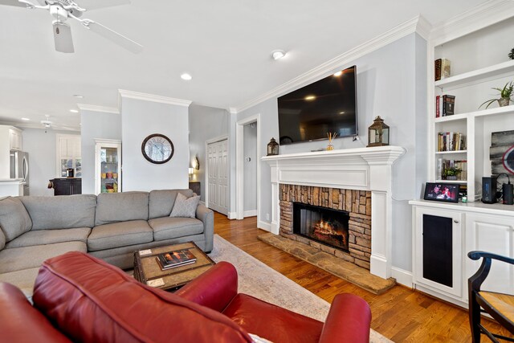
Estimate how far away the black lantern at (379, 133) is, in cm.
242.2
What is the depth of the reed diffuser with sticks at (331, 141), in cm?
297.3
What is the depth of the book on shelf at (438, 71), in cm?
233.8
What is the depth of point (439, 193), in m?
2.164
